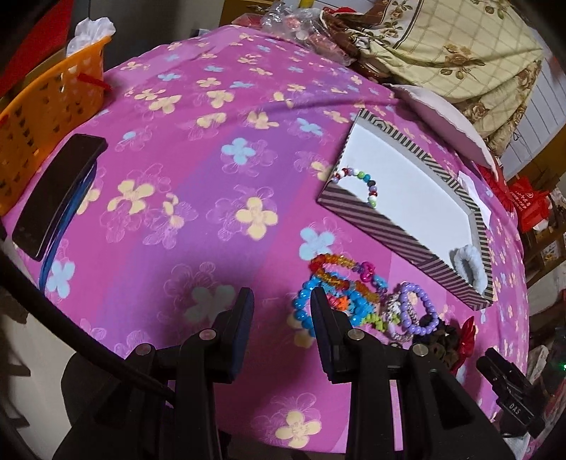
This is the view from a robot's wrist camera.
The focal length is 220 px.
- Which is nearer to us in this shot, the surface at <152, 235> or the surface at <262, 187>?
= surface at <152, 235>
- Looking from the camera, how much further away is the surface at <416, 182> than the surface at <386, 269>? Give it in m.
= 0.097
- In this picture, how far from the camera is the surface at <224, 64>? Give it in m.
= 0.333
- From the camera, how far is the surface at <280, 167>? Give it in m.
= 0.236
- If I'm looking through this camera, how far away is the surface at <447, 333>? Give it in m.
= 0.185
